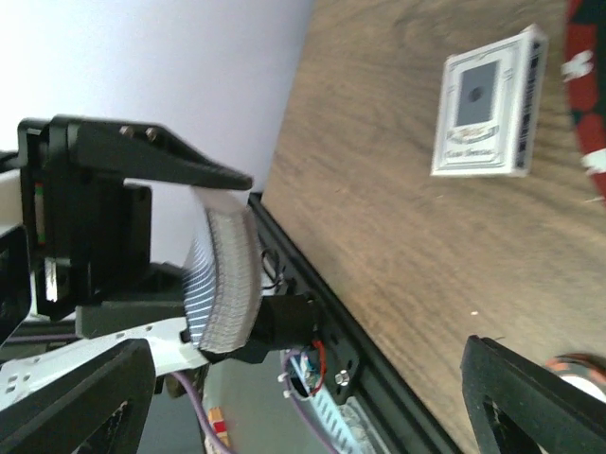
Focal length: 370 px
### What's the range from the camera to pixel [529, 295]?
Around 232 mm.

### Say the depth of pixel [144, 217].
Around 219 mm.

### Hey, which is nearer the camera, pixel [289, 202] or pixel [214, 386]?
Pixel [289, 202].

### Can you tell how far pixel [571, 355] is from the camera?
Around 208 mm.

